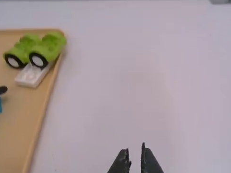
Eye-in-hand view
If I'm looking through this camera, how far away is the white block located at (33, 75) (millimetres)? 282 mm.
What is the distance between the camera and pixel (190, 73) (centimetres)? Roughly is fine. 28 cm or so.
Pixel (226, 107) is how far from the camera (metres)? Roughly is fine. I'd say 0.24 m.
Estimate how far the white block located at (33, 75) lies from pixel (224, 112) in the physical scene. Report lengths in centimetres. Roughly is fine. About 27 cm apart.
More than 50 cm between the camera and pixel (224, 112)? No
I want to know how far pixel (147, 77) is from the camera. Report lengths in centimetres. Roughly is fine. 28 cm, roughly.
